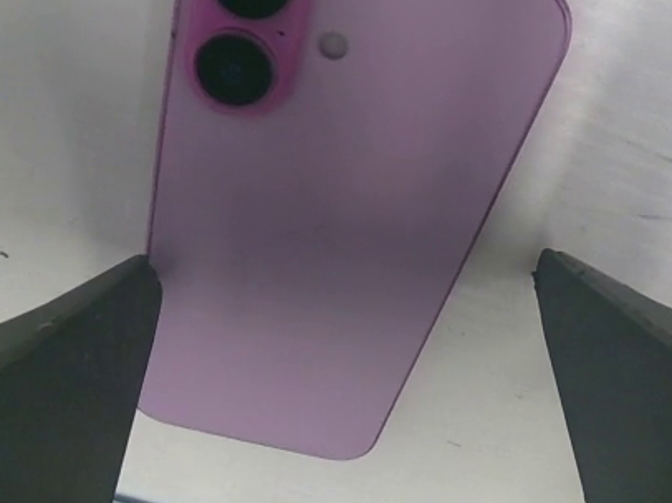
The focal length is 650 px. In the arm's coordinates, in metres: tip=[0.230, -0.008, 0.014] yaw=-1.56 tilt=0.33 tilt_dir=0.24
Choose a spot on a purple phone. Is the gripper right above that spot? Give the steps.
Purple phone: at (345, 230)
Where the gripper would land: (348, 263)
Gap right in the image: about -0.001 m
Gap up in the image: about 0.010 m
Image right, in the arm's axes = (cos(yaw), sin(yaw)) = (cos(-1.56), sin(-1.56)) = (0.011, -1.000)
Image up, in the arm's axes = (-sin(yaw), cos(yaw)) = (1.000, 0.011)
Move = gap right * image right + gap up * image up = -0.001 * (0.011, -1.000) + 0.010 * (1.000, 0.011) = (0.010, 0.001) m
Goal = tip + move = (0.230, -0.008) + (0.010, 0.001) = (0.240, -0.007) m
Length of the move = sqrt(0.010^2 + 0.001^2) = 0.010 m
Lined up (within 0.02 m)? 0.010 < 0.02, so yes
